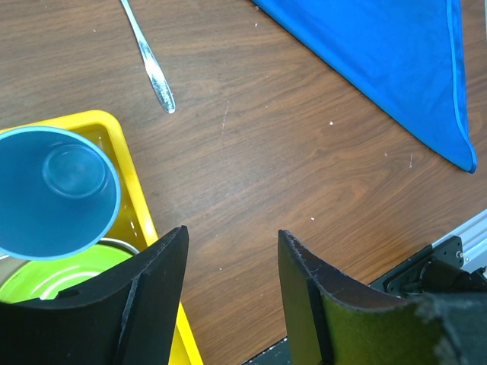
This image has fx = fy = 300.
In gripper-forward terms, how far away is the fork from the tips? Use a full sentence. The forward offset of the fork from the gripper's fingertips along the tool axis is 226 mm.
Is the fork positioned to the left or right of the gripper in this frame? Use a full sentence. The lateral correction needed for the fork is to the left.
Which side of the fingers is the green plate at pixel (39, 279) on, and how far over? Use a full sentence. In the left-right direction, the green plate is displaced from the claw by 173 mm left.
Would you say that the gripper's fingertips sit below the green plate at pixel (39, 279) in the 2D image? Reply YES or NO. NO.
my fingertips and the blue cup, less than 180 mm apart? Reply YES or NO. NO.
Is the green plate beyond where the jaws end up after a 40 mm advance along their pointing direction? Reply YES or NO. NO.
